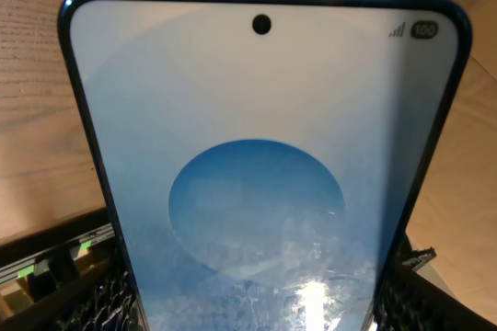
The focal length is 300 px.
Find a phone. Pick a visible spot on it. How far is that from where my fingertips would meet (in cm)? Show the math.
Where the fingertips would meet: at (254, 271), depth: about 9.5 cm
Phone: at (264, 106), depth: about 6.6 cm
Forward = object depth - fingertip depth = 6.6 - 9.5 = -2.9 cm
Right of the fingertips: about 0.3 cm
Down from the fingertips: about -4.7 cm
Total distance = sqrt(forward^2 + right^2 + down^2) = sqrt((-2.9)^2 + 0.3^2 + (-4.7)^2) = 5.5 cm
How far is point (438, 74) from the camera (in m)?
0.061
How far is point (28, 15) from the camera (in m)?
0.136
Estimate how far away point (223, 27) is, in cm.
5.8
